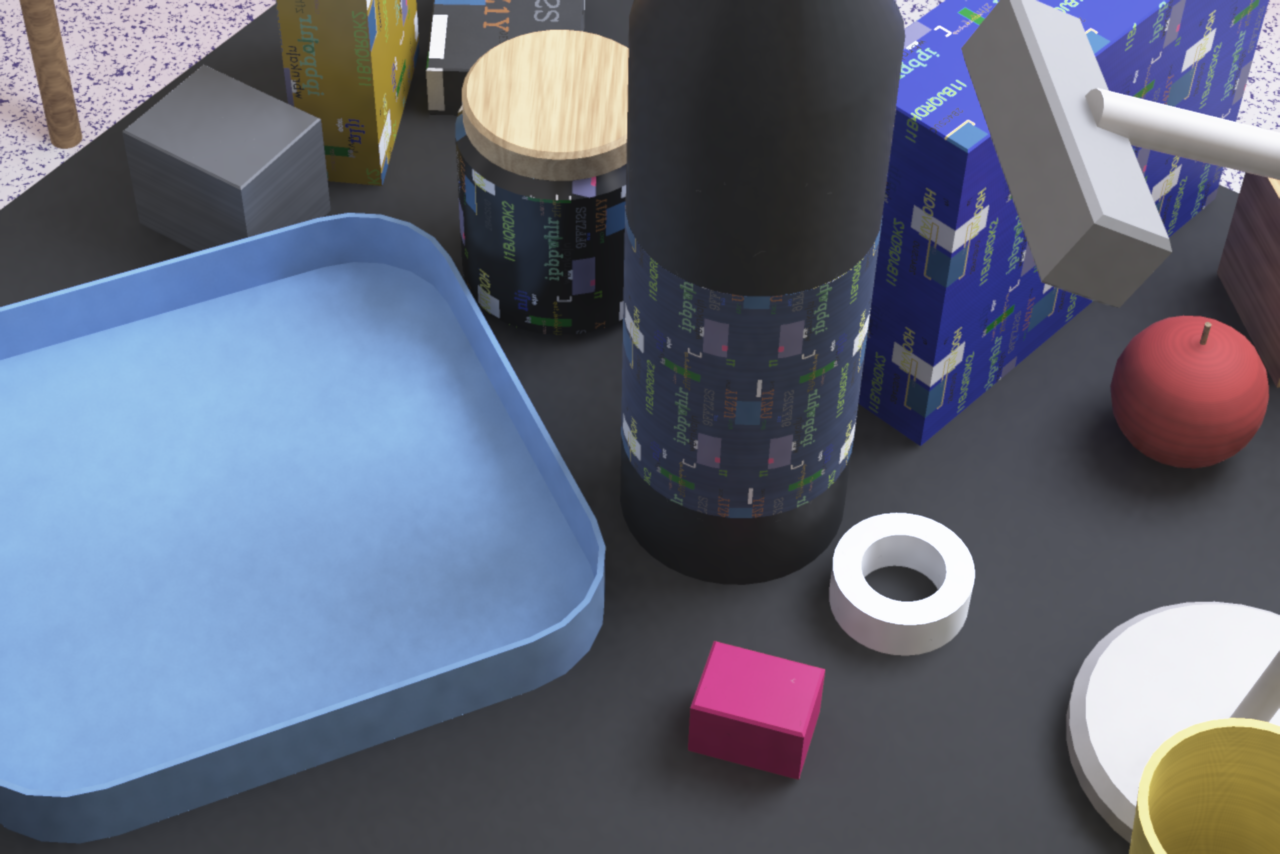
The surface at (972, 529) lies at roughly 91.6 centimeters from the camera.
The z-distance from the camera to the box at (225, 163) is 96.8 centimeters.
Of the surface at (231, 131) and the block at (755, 710), the one farther from the camera is the surface at (231, 131).
In this image, the depth of the jar at (545, 181) is roughly 91.7 centimeters.
